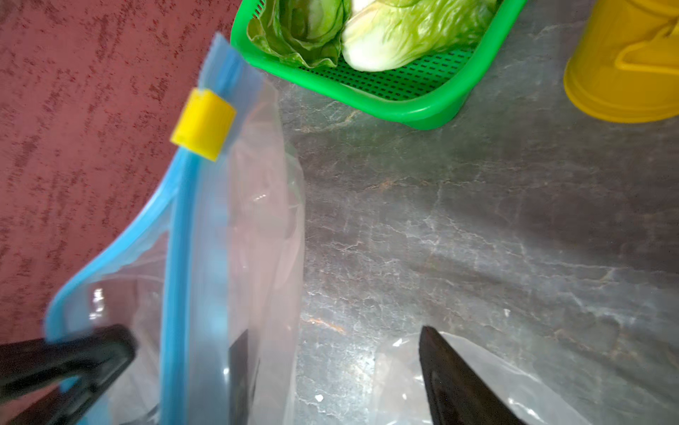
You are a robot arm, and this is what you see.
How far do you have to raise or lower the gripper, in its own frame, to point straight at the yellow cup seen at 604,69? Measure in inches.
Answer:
The TCP, moving up or down in gripper coordinates to center on the yellow cup seen at 604,69, needs to go 3.7 in up.
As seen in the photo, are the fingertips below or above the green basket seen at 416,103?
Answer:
In the photo, the fingertips are below the green basket seen at 416,103.
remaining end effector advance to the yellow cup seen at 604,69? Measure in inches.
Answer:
The yellow cup seen at 604,69: 5.1 in.
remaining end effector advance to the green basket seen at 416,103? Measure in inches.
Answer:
The green basket seen at 416,103: 5.4 in.
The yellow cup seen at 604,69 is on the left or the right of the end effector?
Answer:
I'm going with right.
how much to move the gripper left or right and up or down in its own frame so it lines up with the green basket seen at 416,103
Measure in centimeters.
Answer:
The gripper should go 6.1 cm right and 7.3 cm up.
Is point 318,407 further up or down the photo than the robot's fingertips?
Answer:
Point 318,407 is further down in the photo.
